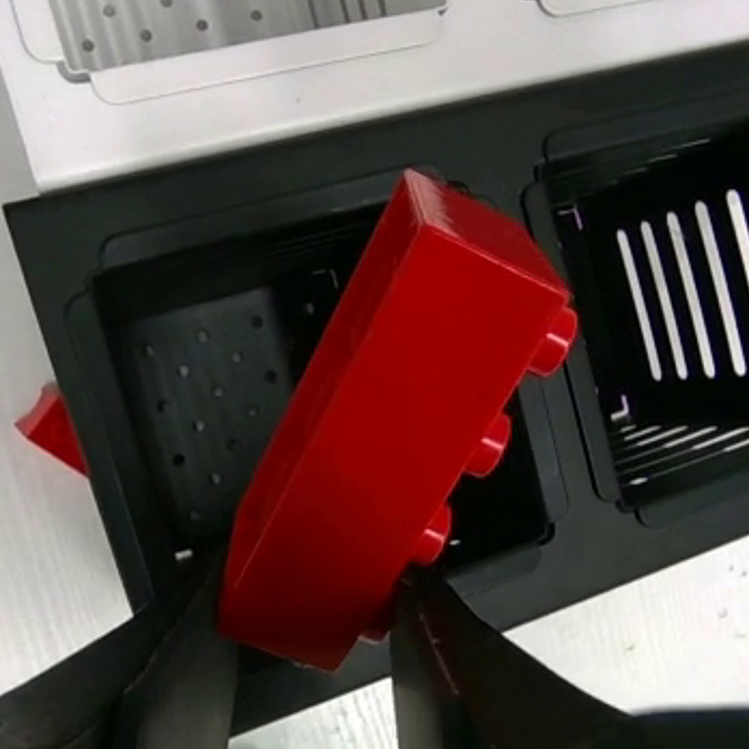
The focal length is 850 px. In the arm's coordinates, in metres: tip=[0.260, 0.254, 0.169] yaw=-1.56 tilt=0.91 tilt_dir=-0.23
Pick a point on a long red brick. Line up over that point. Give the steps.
Long red brick: at (394, 420)
Where the gripper would land: (314, 565)
Error right in the image ≈ -0.001 m
Error up in the image ≈ 0.023 m
Image right, in the arm's axes = (cos(yaw), sin(yaw)) = (cos(-1.56), sin(-1.56)) = (0.011, -1.000)
Image up, in the arm's axes = (-sin(yaw), cos(yaw)) = (1.000, 0.011)
Move = error right × image right + error up × image up = -0.001 × (0.011, -1.000) + 0.023 × (1.000, 0.011) = (0.023, 0.001) m
Goal = tip + move = (0.260, 0.254) + (0.023, 0.001) = (0.283, 0.255) m
Distance to move = √(0.023² + 0.001²) = 0.023 m
Lined up already (within 0.02 m)? 0.023 ≥ 0.02, so no
